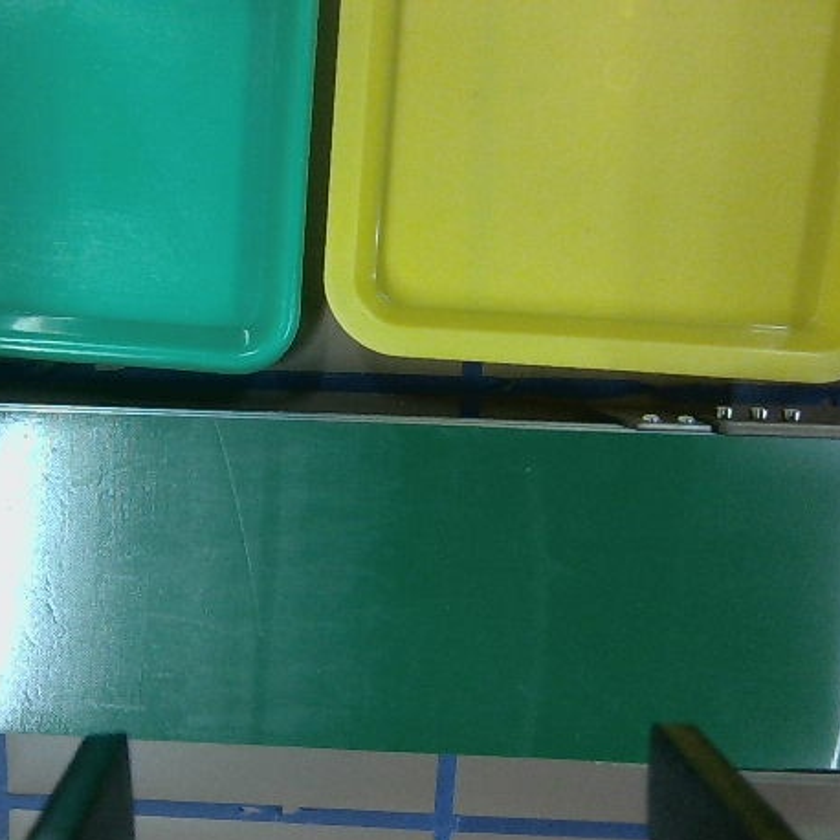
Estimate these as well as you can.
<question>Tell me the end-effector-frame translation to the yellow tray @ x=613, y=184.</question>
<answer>Right: 12.6 cm, up: 15.1 cm and forward: 26.4 cm</answer>
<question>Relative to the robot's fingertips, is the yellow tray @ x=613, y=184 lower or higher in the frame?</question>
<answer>Higher</answer>
